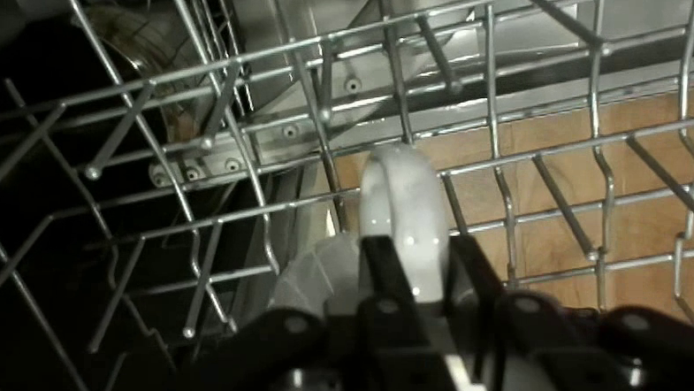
(1) Could you check which is nearer to the camera, point 29,4 or point 354,320?
a) point 29,4
b) point 354,320
Solution: b) point 354,320
(2) Estimate the camera's range to point 290,69.
a) 30 cm
b) 18 cm
c) 11 cm
d) 6 cm
Solution: a) 30 cm
(3) What's the range from the camera to point 583,188?
a) 101 cm
b) 212 cm
Solution: a) 101 cm
(4) the depth at point 467,357?
a) 25 cm
b) 15 cm
c) 42 cm
Solution: b) 15 cm
(5) What's the depth of point 333,324 in this frame?
a) 6 cm
b) 13 cm
Solution: b) 13 cm
